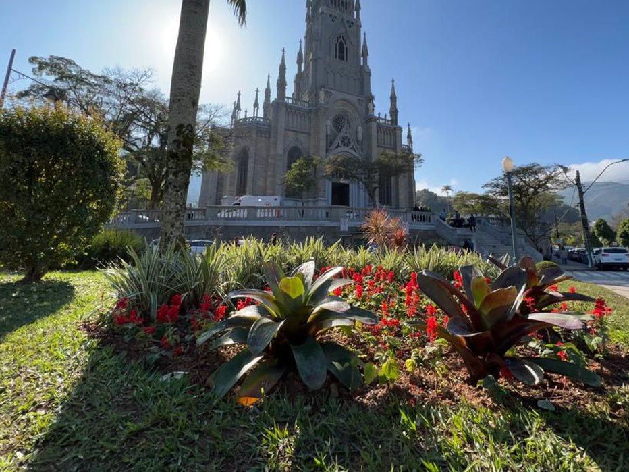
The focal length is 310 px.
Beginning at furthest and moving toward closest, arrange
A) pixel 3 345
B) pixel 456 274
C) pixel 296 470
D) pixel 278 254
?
pixel 278 254 > pixel 456 274 > pixel 3 345 > pixel 296 470

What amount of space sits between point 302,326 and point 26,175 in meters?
7.17

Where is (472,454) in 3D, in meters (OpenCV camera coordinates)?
(0.84, 1.15, 1.58)

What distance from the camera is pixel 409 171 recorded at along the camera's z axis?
108ft

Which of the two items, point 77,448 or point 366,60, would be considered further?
point 366,60

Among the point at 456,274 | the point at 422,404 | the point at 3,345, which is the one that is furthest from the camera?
the point at 456,274

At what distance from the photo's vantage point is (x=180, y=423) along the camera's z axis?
1.93 metres

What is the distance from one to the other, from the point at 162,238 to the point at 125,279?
1338 millimetres

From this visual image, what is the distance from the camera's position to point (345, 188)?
132 feet

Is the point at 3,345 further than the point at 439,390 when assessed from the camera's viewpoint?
Yes

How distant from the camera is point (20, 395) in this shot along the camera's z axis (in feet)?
7.77

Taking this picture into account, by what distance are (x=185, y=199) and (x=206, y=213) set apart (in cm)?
1568

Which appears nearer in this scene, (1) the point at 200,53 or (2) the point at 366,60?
(1) the point at 200,53

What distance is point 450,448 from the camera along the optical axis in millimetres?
1607

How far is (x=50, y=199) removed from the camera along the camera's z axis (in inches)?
254

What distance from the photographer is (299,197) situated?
1445 inches

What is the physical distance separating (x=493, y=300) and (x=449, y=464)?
1.03 metres

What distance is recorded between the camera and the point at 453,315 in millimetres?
2244

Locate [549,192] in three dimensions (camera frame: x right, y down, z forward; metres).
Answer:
(22.36, -4.11, 28.17)

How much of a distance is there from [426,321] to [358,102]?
143 ft

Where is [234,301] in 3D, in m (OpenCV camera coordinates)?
(-1.00, 0.83, 3.93)

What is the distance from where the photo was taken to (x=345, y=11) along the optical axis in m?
45.4

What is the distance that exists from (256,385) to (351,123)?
42.9 m
